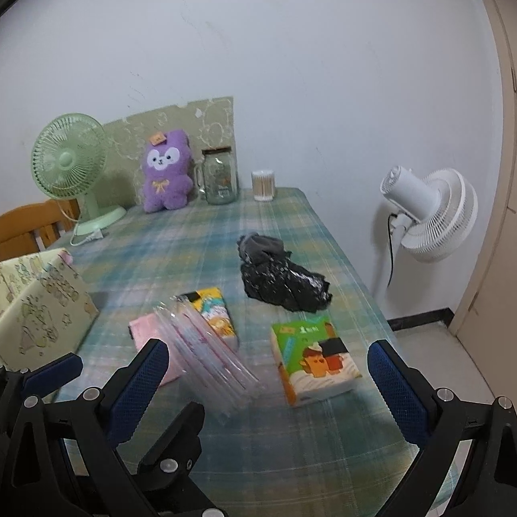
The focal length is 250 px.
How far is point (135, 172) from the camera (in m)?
0.616
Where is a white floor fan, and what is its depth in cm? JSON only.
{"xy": [435, 217], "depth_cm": 52.0}
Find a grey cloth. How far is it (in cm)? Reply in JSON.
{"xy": [257, 248], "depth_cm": 31.0}
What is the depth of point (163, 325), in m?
0.188
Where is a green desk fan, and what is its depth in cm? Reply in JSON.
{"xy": [72, 172], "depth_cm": 40.5}
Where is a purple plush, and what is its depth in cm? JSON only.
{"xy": [168, 185], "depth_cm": 55.2}
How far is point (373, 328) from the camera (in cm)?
22.7
